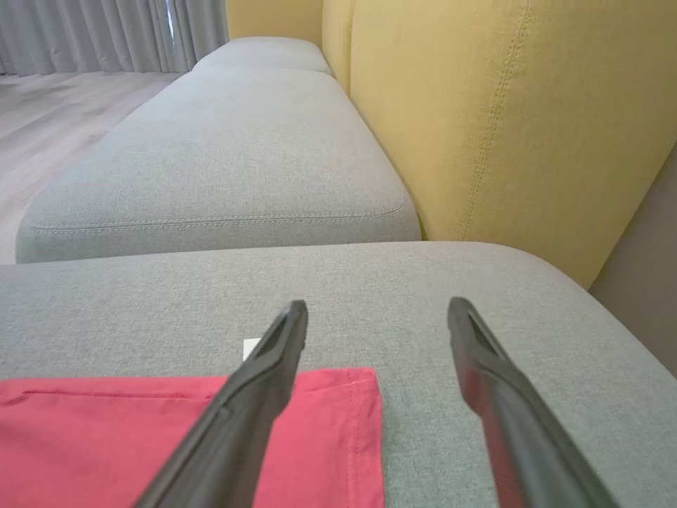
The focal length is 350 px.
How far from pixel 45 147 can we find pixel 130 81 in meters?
1.405

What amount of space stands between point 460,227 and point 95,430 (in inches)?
17.88

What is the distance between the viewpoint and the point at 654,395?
0.217 meters

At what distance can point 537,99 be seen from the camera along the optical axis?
0.379 meters

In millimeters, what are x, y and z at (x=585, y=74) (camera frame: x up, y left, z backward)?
(195, -267, -362)

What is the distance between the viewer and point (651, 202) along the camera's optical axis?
47.4 centimetres

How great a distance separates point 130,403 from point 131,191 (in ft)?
1.238

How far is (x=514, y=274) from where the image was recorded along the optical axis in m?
0.335

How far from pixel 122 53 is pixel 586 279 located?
3650 mm

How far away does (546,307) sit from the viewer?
291 millimetres

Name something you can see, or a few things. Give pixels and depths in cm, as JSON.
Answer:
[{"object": "yellow back cushion", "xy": [520, 106], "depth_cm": 38.7}]

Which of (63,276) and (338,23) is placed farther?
(338,23)

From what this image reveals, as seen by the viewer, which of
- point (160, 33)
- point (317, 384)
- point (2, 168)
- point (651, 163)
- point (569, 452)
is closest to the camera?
point (569, 452)

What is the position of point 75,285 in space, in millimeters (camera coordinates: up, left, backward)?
(-26, 212, -296)

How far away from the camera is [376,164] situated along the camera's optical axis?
2.002 ft

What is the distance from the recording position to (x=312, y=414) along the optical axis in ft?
0.600

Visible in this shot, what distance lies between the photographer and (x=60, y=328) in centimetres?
24.9

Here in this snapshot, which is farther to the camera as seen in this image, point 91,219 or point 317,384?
point 91,219
